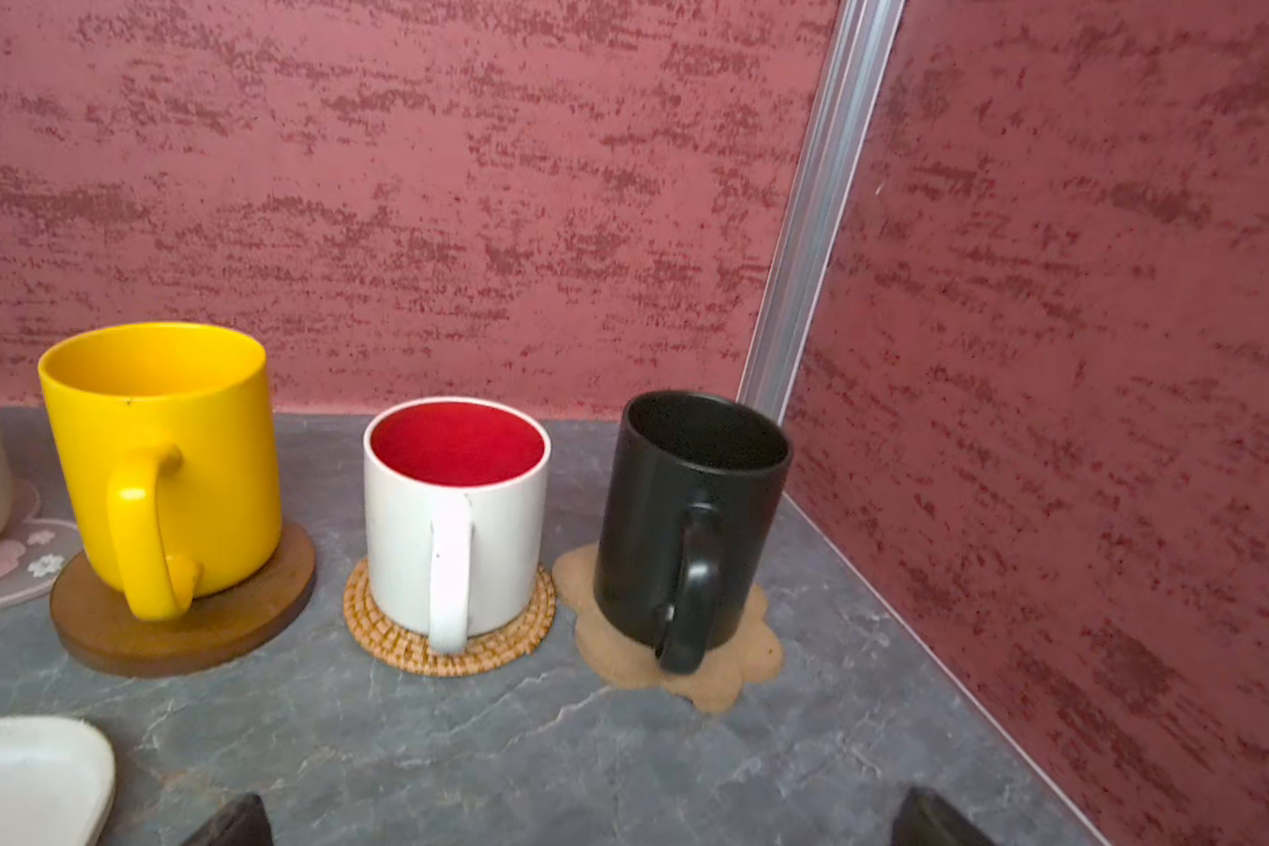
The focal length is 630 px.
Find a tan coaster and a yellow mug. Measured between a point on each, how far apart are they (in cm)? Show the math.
Tan coaster: pixel (747, 661), depth ≈ 31.2 cm
Yellow mug: pixel (154, 517), depth ≈ 22.2 cm
Gap across the image ≈ 24.5 cm
Depth gap = 31.2 - 22.2 = 9.0 cm
Straight-line distance = √(gap across the image² + depth gap²) = √(24.5² + 9.0²) = 26.1 cm
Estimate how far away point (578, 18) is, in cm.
42.9
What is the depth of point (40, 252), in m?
0.42
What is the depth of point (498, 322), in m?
0.51
